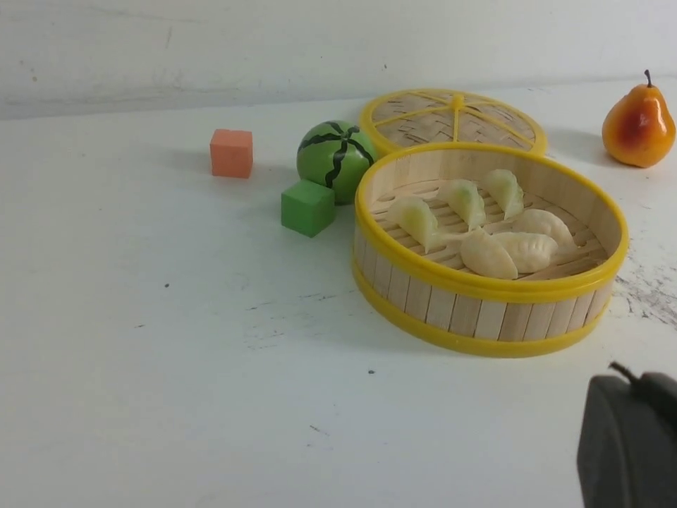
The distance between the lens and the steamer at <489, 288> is 424 mm.
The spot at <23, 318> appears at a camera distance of 467 mm.
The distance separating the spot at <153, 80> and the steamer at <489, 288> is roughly 502 mm.
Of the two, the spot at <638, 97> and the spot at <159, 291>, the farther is the spot at <638, 97>.
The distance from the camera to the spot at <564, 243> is 507 mm.
